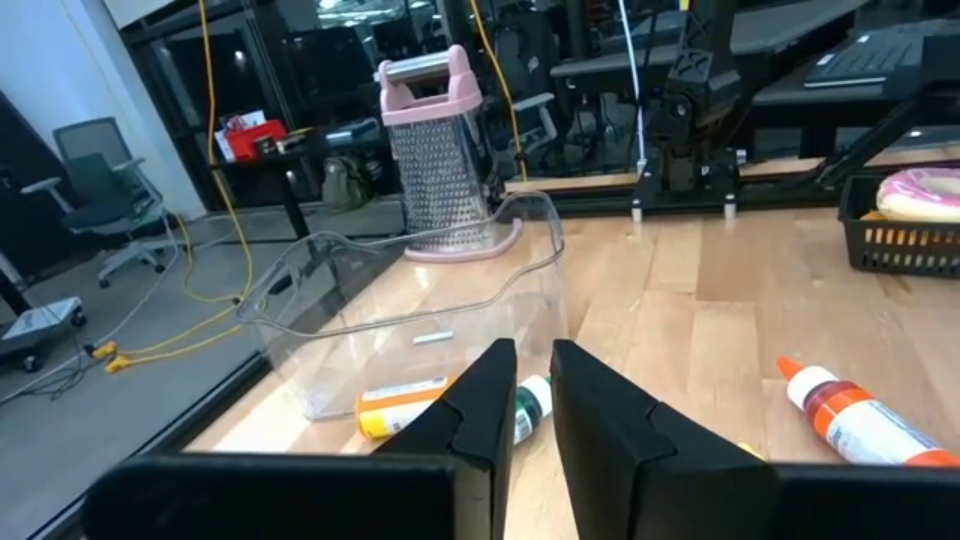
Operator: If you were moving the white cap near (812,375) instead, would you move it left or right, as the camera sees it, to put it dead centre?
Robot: Left
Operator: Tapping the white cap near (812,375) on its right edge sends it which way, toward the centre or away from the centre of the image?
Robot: Toward the centre
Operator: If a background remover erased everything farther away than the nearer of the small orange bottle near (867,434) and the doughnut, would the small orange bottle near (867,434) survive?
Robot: Yes
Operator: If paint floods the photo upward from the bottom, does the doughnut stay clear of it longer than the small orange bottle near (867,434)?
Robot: Yes
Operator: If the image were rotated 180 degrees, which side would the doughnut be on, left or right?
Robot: Left
